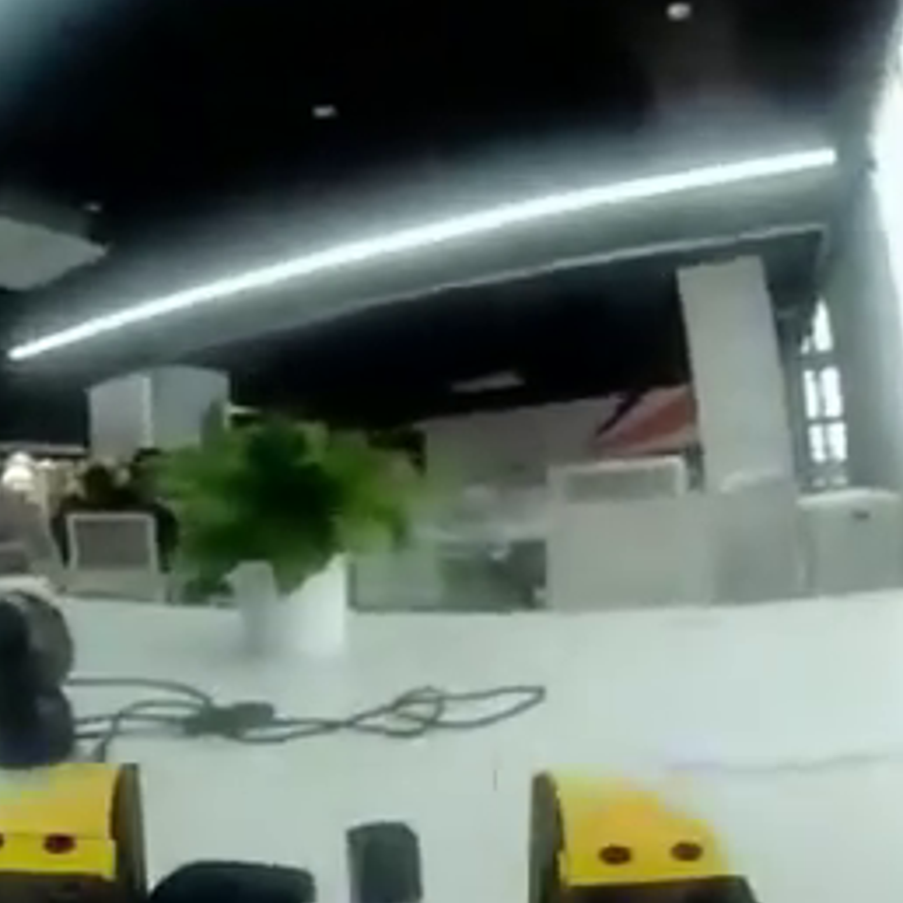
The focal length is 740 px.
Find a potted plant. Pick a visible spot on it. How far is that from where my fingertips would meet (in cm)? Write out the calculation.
Where the fingertips would meet: pixel (425, 728), depth ≈ 12.8 cm
Potted plant: pixel (278, 502), depth ≈ 87.3 cm
Forward = object depth − fingertip depth = 87.3 − 12.8 = 74.5 cm
Right of the fingertips ≈ -11.3 cm
Down from the fingertips ≈ 3.5 cm
Distance = √(forward² + right² + down²) = √(74.5² + (-11.3)² + 3.5²) = 75.4 cm
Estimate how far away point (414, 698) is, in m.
0.686
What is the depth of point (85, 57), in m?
2.488
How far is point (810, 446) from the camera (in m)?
4.302
